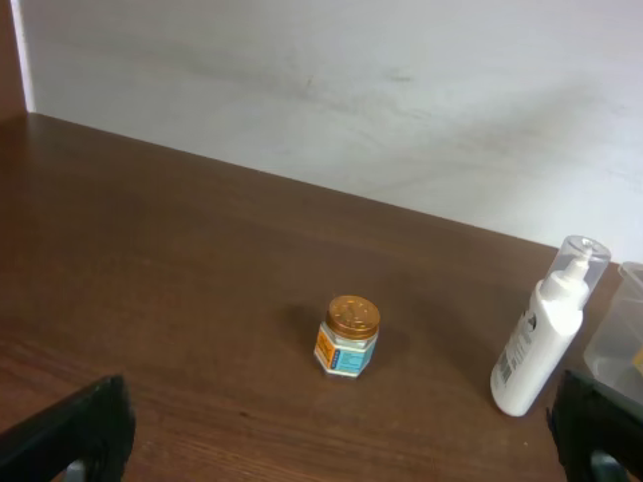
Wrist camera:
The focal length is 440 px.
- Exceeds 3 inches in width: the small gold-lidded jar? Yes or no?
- No.
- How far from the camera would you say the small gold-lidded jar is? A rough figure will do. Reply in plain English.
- About 12 inches.
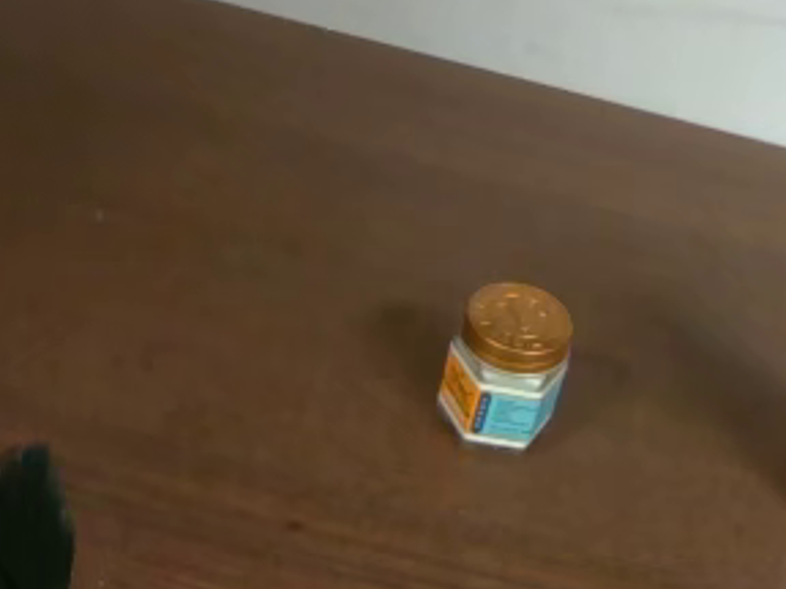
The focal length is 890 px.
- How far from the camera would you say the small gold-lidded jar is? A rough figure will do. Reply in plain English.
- About 12 inches.
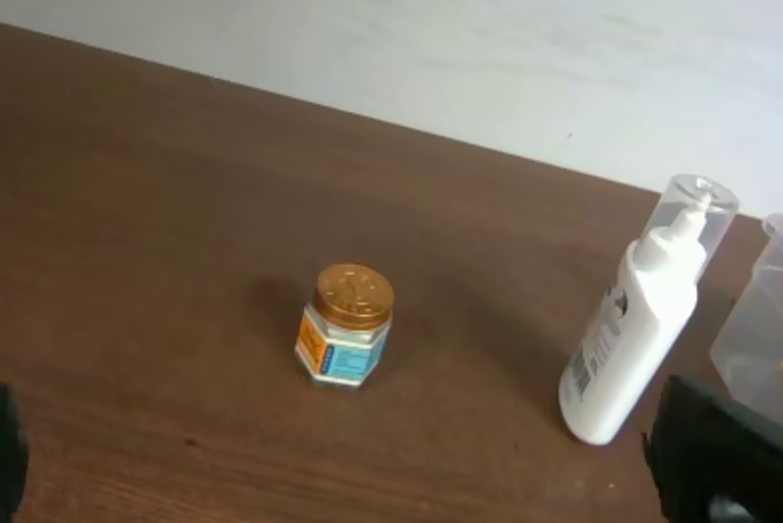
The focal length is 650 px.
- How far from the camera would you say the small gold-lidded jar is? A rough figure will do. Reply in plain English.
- About 12 inches.
